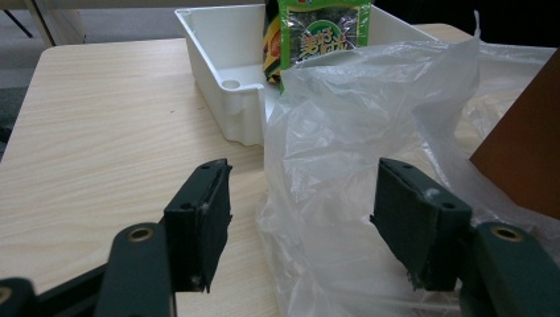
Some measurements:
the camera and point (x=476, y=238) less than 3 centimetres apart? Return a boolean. false
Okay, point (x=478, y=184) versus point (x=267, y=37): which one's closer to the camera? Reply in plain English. Point (x=478, y=184) is closest.
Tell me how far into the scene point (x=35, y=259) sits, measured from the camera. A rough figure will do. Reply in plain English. Depth: 20 centimetres.
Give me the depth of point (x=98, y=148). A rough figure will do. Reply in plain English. That's 28 centimetres.
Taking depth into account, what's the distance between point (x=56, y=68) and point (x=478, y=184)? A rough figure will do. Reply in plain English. It's about 47 centimetres.
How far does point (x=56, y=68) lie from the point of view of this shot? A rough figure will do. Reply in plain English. It's about 37 centimetres away.
